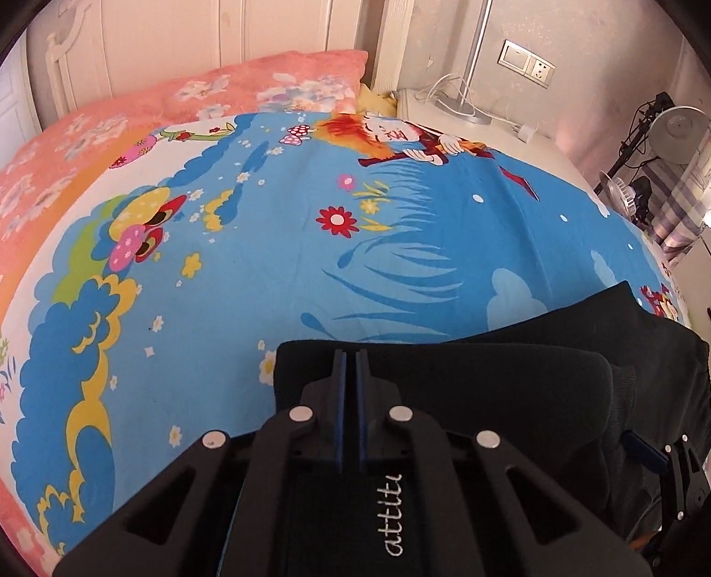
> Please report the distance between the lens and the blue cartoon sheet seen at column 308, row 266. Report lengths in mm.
It's 196 mm away.
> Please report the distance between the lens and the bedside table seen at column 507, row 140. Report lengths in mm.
It's 509 mm away.
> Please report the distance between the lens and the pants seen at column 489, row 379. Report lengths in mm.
It's 111 mm away.
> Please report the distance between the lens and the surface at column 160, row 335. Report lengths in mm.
It's 156 mm away.
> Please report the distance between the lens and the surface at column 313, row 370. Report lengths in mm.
It's 117 mm away.
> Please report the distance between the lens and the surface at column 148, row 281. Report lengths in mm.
It's 180 mm away.
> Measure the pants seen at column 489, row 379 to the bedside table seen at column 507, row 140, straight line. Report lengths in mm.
Looks like 623 mm.
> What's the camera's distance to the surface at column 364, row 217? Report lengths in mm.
Maybe 229 mm.
